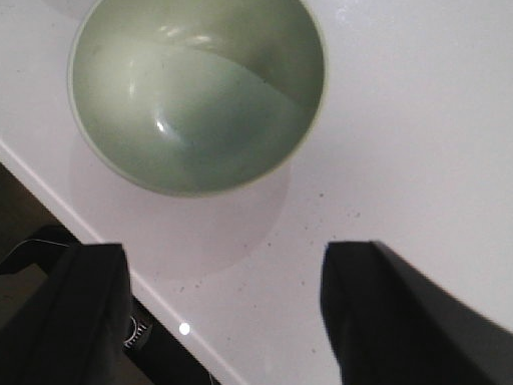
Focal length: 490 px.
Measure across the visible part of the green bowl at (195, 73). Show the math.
Real size ≈ 12.6 cm
Opposite edges: (69, 74), (324, 74)
Apparent size = 324 − 69 = 255 px
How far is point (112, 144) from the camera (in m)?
0.260
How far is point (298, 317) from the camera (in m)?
0.283
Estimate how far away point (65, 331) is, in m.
0.084
